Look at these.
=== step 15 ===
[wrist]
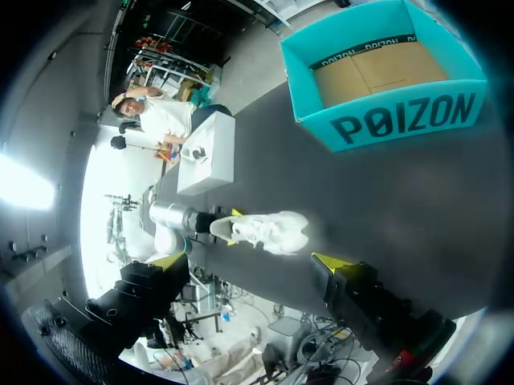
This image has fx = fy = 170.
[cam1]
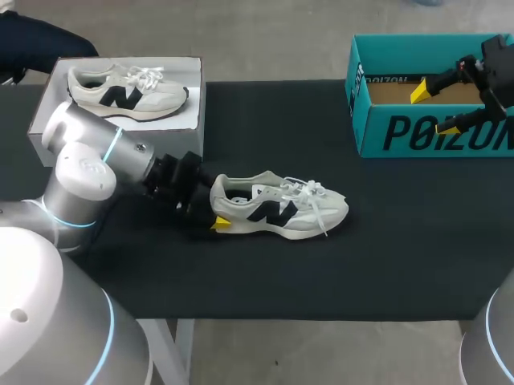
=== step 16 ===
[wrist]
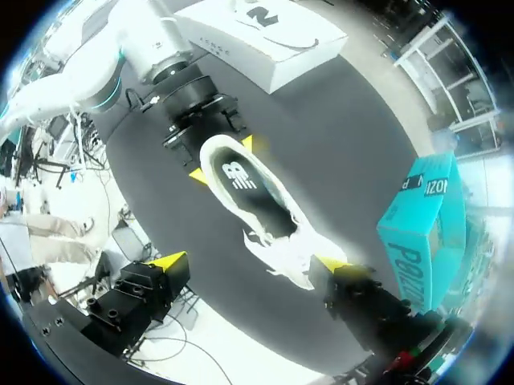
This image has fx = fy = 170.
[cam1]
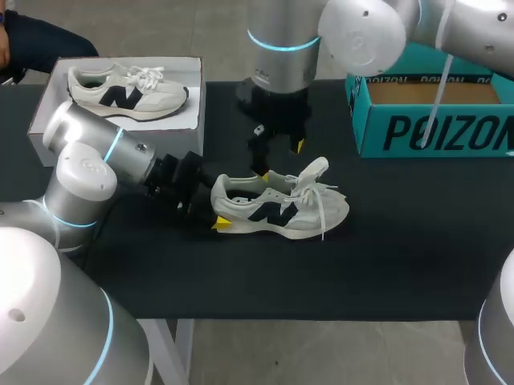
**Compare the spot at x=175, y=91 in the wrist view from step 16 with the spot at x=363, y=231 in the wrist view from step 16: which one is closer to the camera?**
The spot at x=175, y=91 in the wrist view from step 16.

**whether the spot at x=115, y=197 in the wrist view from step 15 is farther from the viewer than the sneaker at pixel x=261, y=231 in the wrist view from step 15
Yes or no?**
Yes.

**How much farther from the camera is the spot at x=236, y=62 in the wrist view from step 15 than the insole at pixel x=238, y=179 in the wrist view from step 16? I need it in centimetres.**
215.1 centimeters.

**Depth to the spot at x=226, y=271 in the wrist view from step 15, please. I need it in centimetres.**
Roughly 61.2 centimeters.

